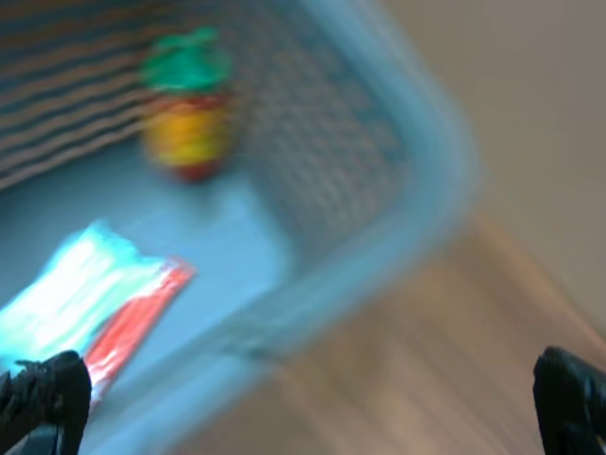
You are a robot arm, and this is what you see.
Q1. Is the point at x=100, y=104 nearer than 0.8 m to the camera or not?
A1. Yes.

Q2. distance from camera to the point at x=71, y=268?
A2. Roughly 0.404 m.

